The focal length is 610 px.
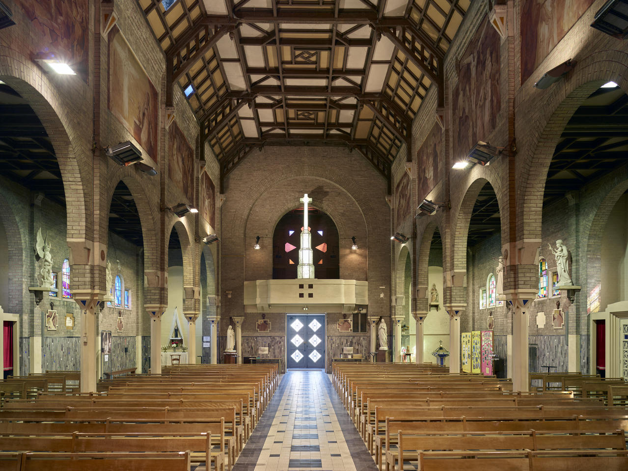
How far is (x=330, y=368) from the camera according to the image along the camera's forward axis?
110ft

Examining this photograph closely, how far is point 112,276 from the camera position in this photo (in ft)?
95.0

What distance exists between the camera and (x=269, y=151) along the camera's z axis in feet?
116

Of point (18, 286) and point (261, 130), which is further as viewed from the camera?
point (261, 130)

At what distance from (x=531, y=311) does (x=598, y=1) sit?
16.5m

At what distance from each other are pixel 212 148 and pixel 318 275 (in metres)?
10.3

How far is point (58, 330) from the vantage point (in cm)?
2163

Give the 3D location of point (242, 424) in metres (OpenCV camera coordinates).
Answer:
(-1.37, 3.62, 11.68)

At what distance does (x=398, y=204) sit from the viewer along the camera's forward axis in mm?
31701

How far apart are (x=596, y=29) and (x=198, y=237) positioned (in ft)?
63.5

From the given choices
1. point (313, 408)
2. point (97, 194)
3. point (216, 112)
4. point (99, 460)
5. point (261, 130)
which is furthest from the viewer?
point (261, 130)

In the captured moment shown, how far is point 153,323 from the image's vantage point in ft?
66.6

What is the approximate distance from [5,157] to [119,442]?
41.7 feet

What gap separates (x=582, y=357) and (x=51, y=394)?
15665 millimetres

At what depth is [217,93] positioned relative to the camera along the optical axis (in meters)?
26.7

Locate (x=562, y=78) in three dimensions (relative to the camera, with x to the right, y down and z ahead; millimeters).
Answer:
(4438, -2792, 10842)

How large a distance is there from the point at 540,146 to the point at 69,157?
962 cm

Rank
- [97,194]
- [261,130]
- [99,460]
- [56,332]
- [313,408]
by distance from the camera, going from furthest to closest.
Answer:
[261,130]
[56,332]
[313,408]
[97,194]
[99,460]

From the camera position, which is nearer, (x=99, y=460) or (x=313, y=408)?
(x=99, y=460)

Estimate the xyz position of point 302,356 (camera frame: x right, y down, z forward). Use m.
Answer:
(-0.70, 7.20, 36.13)

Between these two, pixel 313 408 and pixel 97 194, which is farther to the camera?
pixel 313 408

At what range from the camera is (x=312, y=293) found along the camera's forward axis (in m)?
32.2

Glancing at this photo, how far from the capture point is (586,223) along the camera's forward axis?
64.0ft
